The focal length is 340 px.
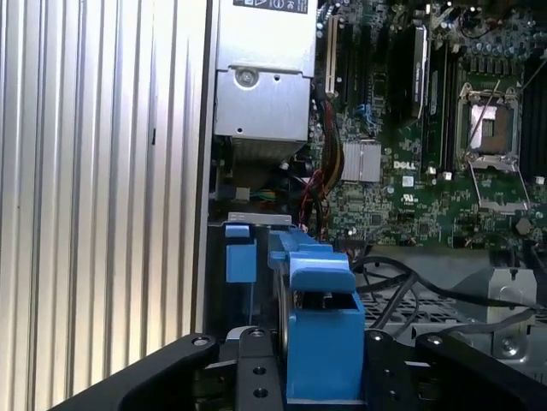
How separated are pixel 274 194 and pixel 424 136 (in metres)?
0.20

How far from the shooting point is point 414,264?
0.40 metres

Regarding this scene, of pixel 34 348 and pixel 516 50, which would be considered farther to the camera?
pixel 516 50

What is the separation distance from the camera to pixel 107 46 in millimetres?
375

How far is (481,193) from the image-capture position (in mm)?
396

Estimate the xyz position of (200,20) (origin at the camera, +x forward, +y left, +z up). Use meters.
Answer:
(0.386, 0.083, 0.217)

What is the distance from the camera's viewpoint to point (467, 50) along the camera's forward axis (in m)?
0.39

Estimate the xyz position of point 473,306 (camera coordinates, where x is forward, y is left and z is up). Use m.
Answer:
(0.327, -0.195, -0.094)

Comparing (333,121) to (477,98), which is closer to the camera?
(333,121)

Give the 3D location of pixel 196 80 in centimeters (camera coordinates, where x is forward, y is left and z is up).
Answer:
(38.6, 8.8, 14.8)

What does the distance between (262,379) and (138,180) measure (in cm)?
33.5

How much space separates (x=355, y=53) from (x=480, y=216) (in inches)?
9.15

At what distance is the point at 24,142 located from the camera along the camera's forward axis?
36.5cm

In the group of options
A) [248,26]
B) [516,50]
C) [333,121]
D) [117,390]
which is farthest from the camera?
[516,50]

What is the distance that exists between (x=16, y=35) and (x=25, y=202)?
181 millimetres

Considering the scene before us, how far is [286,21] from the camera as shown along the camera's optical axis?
22.7 centimetres

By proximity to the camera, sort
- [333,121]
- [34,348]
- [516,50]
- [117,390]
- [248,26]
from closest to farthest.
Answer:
[117,390] → [248,26] → [333,121] → [34,348] → [516,50]

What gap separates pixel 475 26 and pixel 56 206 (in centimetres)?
51.6

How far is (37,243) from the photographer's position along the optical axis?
0.37 m

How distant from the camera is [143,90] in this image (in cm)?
38.0

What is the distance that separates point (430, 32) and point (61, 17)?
0.39 meters

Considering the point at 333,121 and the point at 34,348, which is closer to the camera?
the point at 333,121

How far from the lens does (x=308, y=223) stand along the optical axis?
33.1 centimetres
